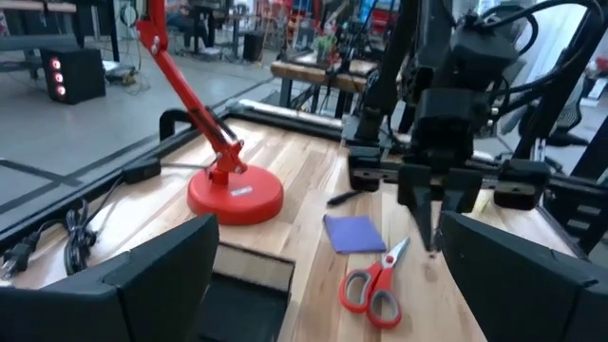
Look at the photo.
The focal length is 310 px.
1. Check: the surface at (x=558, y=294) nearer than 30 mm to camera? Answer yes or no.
no
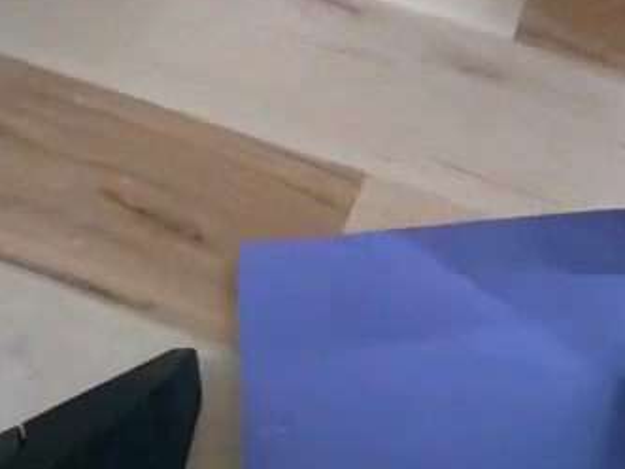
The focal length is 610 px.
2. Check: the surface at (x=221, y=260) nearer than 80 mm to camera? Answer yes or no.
no
